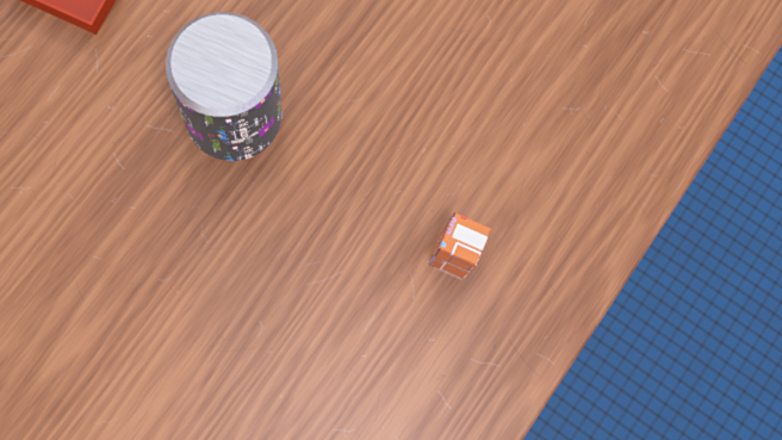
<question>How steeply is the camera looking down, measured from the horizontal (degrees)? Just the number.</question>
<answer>76</answer>
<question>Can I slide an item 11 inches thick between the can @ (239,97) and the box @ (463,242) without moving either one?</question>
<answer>No.</answer>
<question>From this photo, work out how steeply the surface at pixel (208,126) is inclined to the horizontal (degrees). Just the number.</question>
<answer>90</answer>
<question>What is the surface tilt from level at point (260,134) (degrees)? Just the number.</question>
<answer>90</answer>
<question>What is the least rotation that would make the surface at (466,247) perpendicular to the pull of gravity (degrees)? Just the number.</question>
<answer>0</answer>
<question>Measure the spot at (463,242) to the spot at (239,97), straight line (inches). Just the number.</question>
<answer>7</answer>
